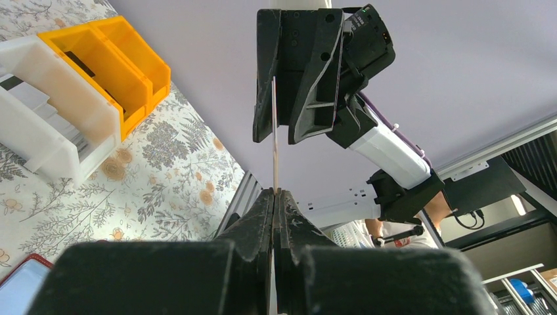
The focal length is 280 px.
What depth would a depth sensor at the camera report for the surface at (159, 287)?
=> The depth is 3.0 centimeters.
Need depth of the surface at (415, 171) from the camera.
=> Somewhere near 46.6 centimeters.
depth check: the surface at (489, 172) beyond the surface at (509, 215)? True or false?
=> False
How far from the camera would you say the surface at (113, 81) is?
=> 53.4 centimeters.
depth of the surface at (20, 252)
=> 32.0 centimeters from the camera.
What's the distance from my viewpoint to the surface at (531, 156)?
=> 381.5 centimeters, roughly.
